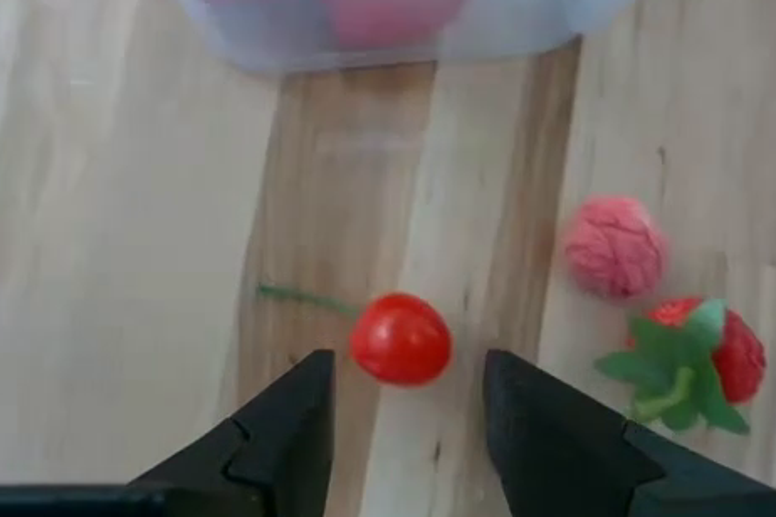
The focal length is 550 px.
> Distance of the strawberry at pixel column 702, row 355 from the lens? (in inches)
5.2 inches
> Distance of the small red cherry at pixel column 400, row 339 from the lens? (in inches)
5.2 inches
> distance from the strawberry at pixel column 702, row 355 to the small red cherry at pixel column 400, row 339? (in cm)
7.4 centimeters
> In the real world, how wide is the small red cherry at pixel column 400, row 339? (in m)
0.025 meters
